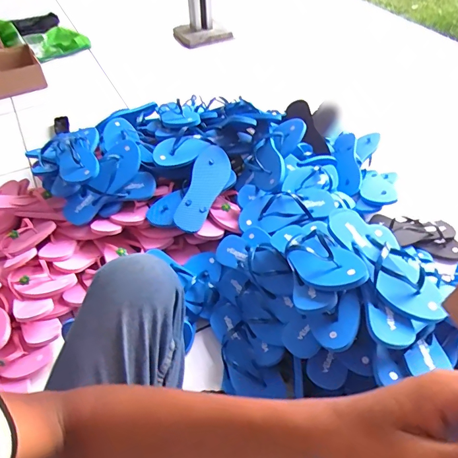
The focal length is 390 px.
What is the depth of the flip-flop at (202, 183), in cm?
94.2
